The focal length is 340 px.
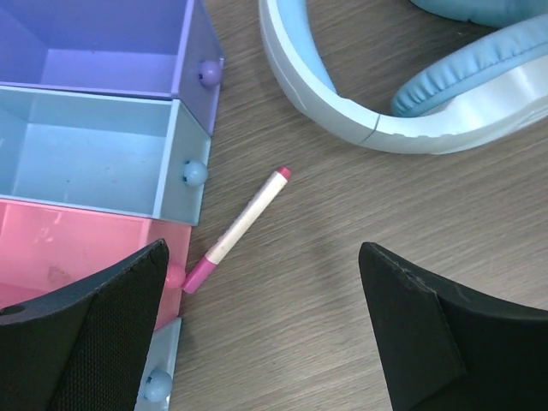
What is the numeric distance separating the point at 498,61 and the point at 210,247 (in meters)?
0.220

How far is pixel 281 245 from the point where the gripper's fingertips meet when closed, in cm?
11.3

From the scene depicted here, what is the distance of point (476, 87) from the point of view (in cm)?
17.7

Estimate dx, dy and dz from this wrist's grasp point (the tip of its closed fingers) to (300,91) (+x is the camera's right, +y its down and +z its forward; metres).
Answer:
(0.018, -0.084, 0.042)

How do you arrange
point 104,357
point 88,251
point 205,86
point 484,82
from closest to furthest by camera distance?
1. point 104,357
2. point 484,82
3. point 205,86
4. point 88,251

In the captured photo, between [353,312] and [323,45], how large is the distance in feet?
0.705

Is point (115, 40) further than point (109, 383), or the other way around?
point (115, 40)

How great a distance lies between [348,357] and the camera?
24.7 cm

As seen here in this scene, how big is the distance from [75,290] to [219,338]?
185 mm

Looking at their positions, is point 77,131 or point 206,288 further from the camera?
point 77,131

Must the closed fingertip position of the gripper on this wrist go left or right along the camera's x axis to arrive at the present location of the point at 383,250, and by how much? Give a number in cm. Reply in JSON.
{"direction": "right", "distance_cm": 4.6}

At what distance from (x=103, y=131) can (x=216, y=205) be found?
117mm

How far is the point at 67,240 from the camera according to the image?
0.274 metres

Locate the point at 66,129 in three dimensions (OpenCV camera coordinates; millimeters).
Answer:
(-179, -67, 286)

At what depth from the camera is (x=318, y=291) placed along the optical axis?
0.255 metres

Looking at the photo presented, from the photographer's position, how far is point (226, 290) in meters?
0.262

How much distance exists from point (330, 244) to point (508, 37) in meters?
0.164

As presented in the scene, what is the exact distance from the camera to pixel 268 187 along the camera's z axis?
0.847 ft

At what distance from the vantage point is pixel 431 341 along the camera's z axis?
8.7 centimetres

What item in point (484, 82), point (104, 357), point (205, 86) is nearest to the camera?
point (104, 357)

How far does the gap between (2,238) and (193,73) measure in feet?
0.714

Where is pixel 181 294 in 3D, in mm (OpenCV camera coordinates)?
(-73, 69, 265)

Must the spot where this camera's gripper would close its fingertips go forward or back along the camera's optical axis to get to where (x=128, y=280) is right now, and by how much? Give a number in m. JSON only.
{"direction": "back", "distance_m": 0.044}

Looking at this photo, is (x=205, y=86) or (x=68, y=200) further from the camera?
(x=68, y=200)

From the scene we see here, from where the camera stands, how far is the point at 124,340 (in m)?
0.102

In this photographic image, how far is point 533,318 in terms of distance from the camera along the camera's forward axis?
6.1 centimetres

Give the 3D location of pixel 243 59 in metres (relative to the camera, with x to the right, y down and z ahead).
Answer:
(-0.026, -0.125, 0.283)
